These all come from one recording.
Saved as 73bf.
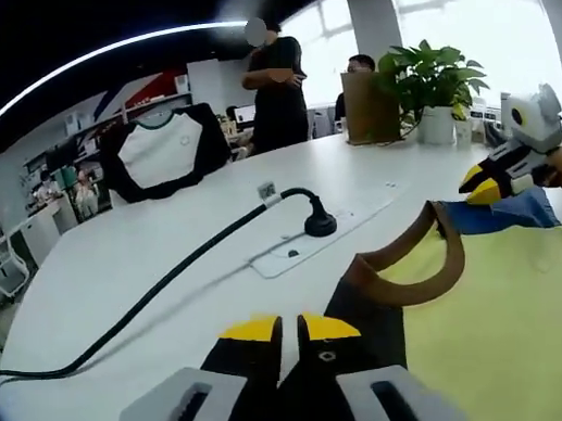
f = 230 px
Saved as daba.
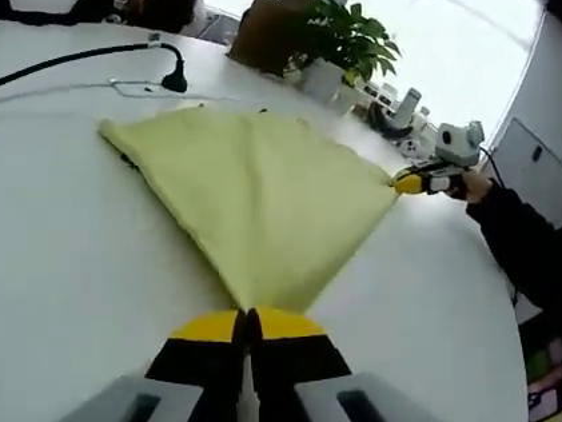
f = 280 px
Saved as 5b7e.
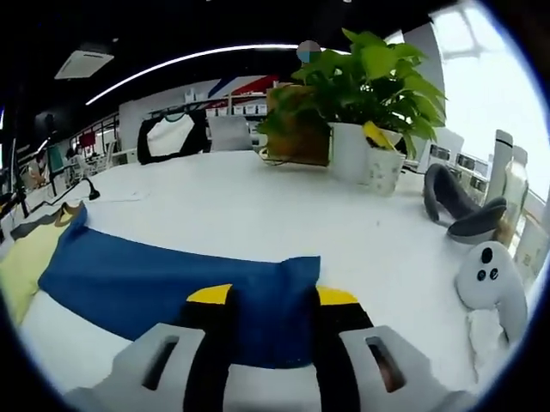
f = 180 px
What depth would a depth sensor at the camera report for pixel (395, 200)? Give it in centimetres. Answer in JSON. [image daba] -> {"value_cm": 38.6}
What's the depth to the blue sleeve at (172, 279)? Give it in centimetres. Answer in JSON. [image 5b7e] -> {"value_cm": 12.4}
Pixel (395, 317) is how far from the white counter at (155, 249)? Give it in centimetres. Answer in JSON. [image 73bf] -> {"value_cm": 30.4}
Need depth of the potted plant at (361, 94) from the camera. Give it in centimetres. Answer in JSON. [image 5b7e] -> {"value_cm": 26.7}
